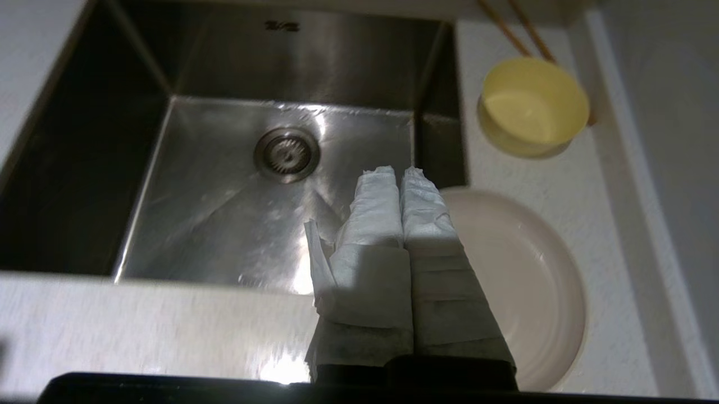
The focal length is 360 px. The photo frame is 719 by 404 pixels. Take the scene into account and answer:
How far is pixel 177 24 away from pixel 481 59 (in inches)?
17.89

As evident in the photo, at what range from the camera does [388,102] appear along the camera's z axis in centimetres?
67.0

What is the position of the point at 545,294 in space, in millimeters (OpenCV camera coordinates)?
(169, 85, 333)

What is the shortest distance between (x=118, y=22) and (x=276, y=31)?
23.5 cm

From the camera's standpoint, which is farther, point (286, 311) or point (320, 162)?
point (320, 162)

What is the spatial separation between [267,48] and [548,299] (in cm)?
53.0

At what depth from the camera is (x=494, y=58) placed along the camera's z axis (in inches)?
19.00

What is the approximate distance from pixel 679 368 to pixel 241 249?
1.746 ft

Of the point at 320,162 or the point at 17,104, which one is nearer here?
the point at 17,104

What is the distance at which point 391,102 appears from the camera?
2.188ft

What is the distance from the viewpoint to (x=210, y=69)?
24.57 inches

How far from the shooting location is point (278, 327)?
0.330 meters

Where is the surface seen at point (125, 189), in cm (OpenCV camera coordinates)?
(-37.1, -1.9, 56.8)

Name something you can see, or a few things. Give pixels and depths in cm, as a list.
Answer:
- sink (186, 68): 62.6 cm

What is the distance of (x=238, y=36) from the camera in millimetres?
564

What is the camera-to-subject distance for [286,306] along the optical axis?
33.8 centimetres

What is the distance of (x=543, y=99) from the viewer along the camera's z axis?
440 mm
